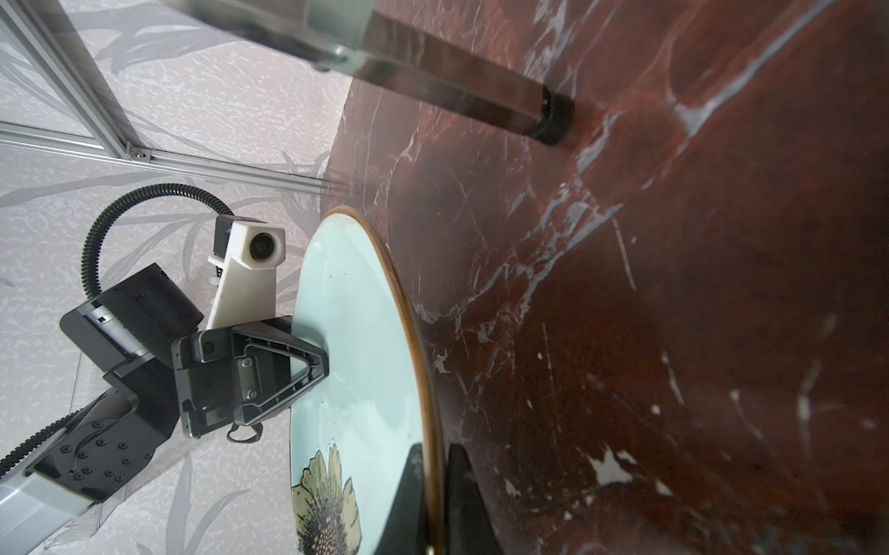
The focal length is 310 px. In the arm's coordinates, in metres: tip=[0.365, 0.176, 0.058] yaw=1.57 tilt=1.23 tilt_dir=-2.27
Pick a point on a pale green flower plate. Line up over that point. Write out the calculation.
Pale green flower plate: pixel (359, 421)
Going straight down, the gripper lands at: (543, 438)
Gap right in the image ≈ -0.089 m
Gap up in the image ≈ -0.007 m (measured parallel to the ground, though from here the point appears above the landing spot)
Image right, in the arm's axes = (cos(yaw), sin(yaw)) = (cos(1.57), sin(1.57)) = (0.001, 1.000)
Image up, in the arm's axes = (-sin(yaw), cos(yaw)) = (-1.000, 0.001)
Move = gap right × image right + gap up × image up = -0.089 × (0.001, 1.000) + (-0.007) × (-1.000, 0.001) = (0.007, -0.089) m
New position = tip + move = (0.365, 0.176) + (0.007, -0.089) = (0.372, 0.087) m
Length of the move = √(0.007² + (-0.089)²) = 0.089 m
Lined up before the move (within 0.02 m)? 0.089 ≥ 0.02, so no
